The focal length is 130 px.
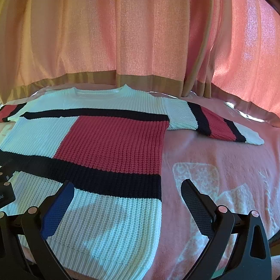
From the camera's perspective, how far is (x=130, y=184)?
8.31 inches

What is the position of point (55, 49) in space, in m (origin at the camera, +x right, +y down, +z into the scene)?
(-0.333, -0.384, 0.374)

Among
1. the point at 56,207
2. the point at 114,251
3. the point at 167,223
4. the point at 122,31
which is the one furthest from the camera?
the point at 122,31

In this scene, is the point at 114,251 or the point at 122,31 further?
the point at 122,31

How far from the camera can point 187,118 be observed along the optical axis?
1.198ft

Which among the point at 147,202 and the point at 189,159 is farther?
the point at 189,159

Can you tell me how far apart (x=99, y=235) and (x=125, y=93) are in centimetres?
43.6

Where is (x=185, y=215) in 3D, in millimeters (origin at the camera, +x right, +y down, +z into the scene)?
(77, 121, 185)

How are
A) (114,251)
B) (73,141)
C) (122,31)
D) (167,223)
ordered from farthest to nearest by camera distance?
(122,31) → (73,141) → (167,223) → (114,251)

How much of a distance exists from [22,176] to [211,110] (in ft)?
1.984

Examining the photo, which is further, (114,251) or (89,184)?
(89,184)

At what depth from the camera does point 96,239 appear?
13.7 cm

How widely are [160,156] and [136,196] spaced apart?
0.303 ft

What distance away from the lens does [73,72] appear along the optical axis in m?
0.477

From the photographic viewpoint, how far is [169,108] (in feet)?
1.315

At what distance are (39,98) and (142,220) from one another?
1.894ft

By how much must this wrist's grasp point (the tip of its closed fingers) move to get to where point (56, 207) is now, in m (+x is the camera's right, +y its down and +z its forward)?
(-0.041, 0.003, -0.061)

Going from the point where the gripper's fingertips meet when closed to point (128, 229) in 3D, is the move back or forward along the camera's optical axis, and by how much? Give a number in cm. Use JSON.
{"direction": "forward", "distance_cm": 2.7}

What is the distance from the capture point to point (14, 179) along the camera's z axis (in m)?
0.170

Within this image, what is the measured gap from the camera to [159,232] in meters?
0.150

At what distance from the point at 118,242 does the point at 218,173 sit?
0.234 meters

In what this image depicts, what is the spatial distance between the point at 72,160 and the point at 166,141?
208 mm

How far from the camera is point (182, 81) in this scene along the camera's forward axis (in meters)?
0.469

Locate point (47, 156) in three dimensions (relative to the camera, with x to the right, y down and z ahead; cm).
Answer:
(-19.2, 3.3, 22.8)

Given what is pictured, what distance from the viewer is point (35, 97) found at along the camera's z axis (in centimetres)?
46.2

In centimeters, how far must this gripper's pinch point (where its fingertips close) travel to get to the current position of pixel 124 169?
10.8

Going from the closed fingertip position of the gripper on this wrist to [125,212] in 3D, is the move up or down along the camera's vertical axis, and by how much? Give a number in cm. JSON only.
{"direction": "down", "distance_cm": 6.5}
